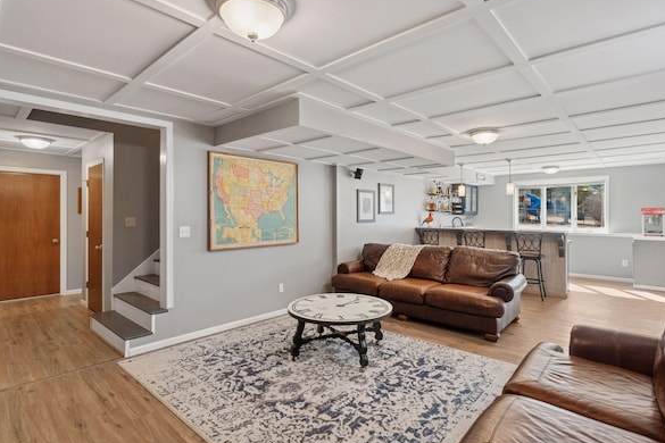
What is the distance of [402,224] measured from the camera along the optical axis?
6922 millimetres

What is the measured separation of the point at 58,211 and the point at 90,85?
4.41 m

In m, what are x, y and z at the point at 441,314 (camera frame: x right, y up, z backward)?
(1.31, -1.11, -4.08)

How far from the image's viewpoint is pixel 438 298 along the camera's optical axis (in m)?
4.06

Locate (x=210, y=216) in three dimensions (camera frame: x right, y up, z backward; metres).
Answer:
(-1.39, 0.06, -4.01)

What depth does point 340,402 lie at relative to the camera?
97.6 inches

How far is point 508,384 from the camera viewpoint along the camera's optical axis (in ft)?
6.09

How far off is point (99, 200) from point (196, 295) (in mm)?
2224

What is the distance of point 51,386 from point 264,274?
2.30 metres

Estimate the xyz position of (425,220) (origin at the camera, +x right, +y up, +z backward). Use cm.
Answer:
(204, 1, -748)

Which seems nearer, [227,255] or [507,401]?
[507,401]

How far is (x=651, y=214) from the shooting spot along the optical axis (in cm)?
628

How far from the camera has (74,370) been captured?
3089mm

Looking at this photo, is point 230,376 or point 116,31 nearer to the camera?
point 116,31

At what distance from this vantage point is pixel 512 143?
15.4 feet

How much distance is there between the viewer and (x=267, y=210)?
4521mm

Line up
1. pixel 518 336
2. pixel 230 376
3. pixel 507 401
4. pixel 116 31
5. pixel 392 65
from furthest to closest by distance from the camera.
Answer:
pixel 518 336
pixel 230 376
pixel 392 65
pixel 116 31
pixel 507 401

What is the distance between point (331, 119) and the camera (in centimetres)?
323

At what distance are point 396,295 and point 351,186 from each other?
2048mm

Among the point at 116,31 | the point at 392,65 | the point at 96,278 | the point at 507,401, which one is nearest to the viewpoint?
the point at 507,401

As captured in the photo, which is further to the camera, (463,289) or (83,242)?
(83,242)

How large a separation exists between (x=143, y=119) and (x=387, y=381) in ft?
11.0

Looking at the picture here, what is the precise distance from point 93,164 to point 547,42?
561cm
